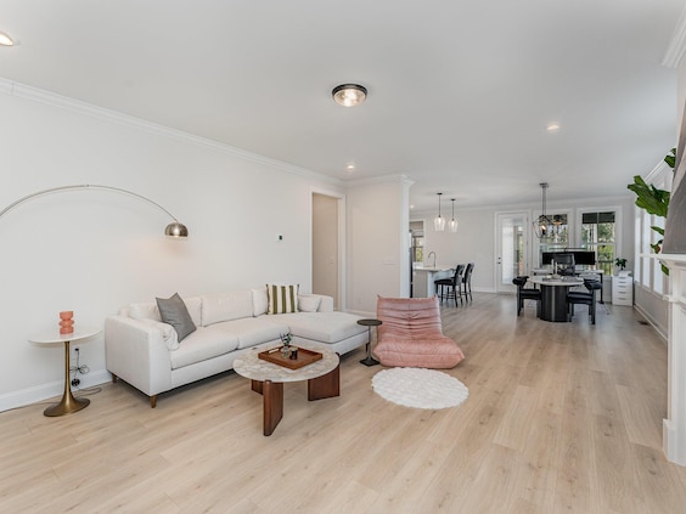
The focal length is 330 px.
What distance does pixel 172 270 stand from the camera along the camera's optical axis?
3.84 m

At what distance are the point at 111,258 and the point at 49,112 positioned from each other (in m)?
1.41

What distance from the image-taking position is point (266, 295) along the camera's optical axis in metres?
4.57

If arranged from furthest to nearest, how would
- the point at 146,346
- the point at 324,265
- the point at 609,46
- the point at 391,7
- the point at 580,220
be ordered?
the point at 580,220 → the point at 324,265 → the point at 146,346 → the point at 609,46 → the point at 391,7

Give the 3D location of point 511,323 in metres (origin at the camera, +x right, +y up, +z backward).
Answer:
(2.99, -1.19, -6.01)

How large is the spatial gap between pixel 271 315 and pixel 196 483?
8.61ft

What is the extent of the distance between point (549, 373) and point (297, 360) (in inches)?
110

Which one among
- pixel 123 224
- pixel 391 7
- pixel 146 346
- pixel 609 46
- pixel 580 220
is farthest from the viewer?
pixel 580 220

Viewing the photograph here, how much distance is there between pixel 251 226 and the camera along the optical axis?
4.76 meters

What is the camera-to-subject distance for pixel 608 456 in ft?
7.23

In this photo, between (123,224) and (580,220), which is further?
(580,220)

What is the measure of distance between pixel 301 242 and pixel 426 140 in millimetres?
2554

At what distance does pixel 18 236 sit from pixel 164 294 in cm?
139

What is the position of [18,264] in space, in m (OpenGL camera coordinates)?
(-2.80, -0.06, -2.78)

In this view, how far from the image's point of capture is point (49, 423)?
2504mm

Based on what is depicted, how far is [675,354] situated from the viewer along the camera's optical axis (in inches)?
84.0

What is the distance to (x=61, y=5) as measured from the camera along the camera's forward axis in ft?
6.14

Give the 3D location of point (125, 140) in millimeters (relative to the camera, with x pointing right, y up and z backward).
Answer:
(-2297, 1232, -3429)

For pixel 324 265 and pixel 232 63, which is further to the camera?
pixel 324 265

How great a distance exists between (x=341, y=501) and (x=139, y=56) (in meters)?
3.18

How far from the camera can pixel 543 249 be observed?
362 inches

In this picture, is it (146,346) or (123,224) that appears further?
(123,224)

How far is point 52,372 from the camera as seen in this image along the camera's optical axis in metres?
2.96
